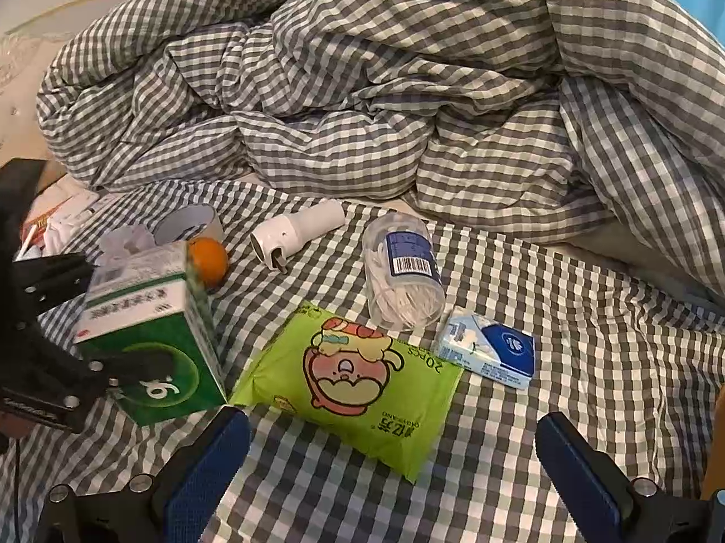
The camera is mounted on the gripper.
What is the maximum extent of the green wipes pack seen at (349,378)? 13.0cm
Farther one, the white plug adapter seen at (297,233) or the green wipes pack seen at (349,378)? the white plug adapter
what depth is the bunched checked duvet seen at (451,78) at 27.1cm
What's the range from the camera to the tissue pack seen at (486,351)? 23.6cm
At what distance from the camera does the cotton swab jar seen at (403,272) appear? 25.1cm
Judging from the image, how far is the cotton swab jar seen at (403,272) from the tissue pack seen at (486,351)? 8.2cm
